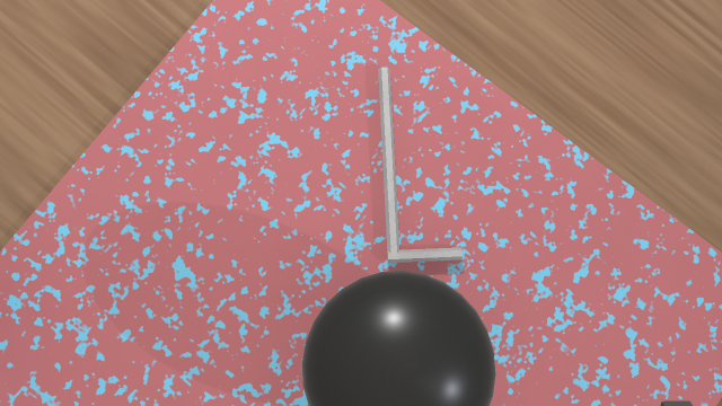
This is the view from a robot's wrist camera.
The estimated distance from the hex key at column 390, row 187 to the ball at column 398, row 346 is 0.085 m.
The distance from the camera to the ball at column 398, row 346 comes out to 0.206 m.
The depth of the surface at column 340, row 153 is 0.280 m.
